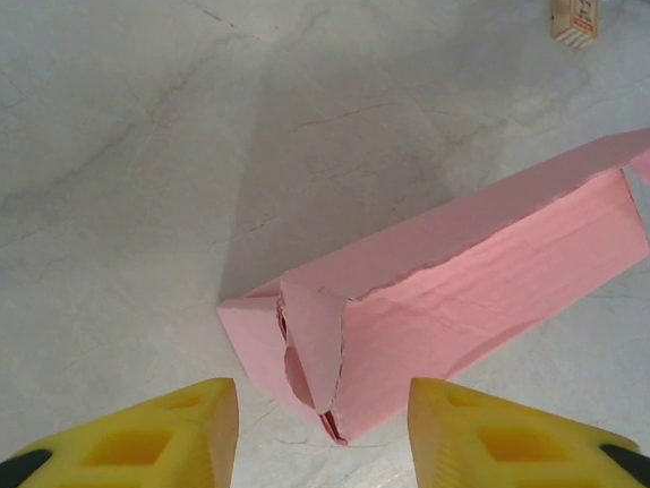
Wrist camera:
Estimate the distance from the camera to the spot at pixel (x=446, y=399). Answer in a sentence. The spot at pixel (x=446, y=399) lies at roughly 8.0 centimetres from the camera.
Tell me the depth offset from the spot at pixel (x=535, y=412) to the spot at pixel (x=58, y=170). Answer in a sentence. Behind the spot at pixel (x=535, y=412), at a greater camera distance, sits the spot at pixel (x=58, y=170), by 12.0 centimetres.
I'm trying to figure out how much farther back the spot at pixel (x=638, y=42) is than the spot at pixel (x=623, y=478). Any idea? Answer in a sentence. Along the viewing axis, the spot at pixel (x=638, y=42) lies beyond the spot at pixel (x=623, y=478) by 30.7 centimetres.
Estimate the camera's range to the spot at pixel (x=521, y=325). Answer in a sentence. The range from the camera to the spot at pixel (x=521, y=325) is 14.9 centimetres.
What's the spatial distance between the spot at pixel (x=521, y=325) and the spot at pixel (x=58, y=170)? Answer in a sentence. The spot at pixel (x=521, y=325) and the spot at pixel (x=58, y=170) are 19.8 centimetres apart.
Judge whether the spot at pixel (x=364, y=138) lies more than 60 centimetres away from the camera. no
